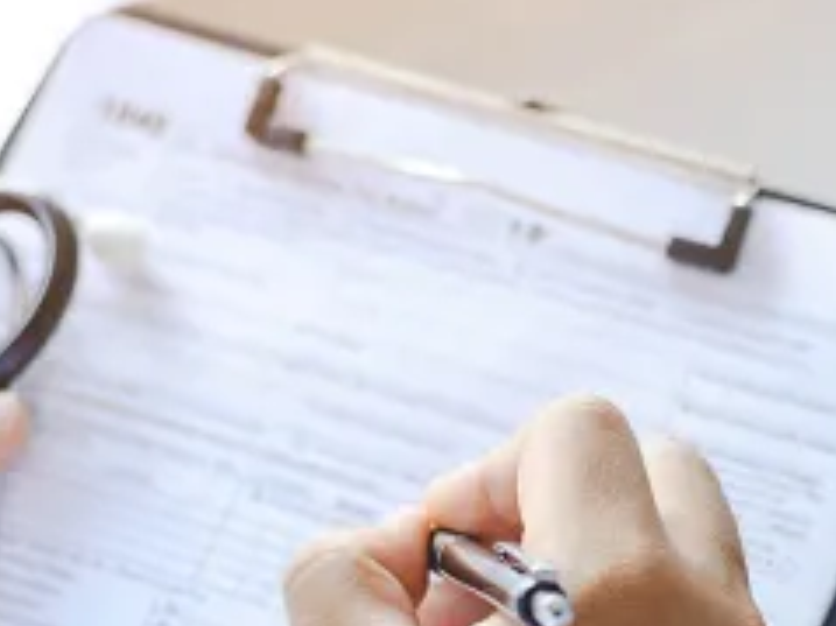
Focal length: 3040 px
Which is nearer in depth, the clipboard @ column 687, row 260 or the pen @ column 505, row 582? Tell me briefly. Answer: Should be the pen.
Does the point at column 774, row 396 sit beyond the 190 centimetres mark from the camera? Reply YES or NO. Answer: NO
How far is the point at column 5, row 431 from me, looking through this camera? Tell me briefly. Answer: Depth: 80.0 centimetres.
Could you tell me how far apart the pen @ column 505, row 582 and the clipboard @ column 687, row 260 really are? Answer in a sentence. Answer: My estimate is 15.5 centimetres.
The point at column 183, row 152 is how far from the camera? Tell me briefly. Answer: Somewhere near 84.4 centimetres.
How far is the point at column 285, row 103 to the point at column 5, row 431? Answer in a sentence. Answer: It comes to 12.3 centimetres.
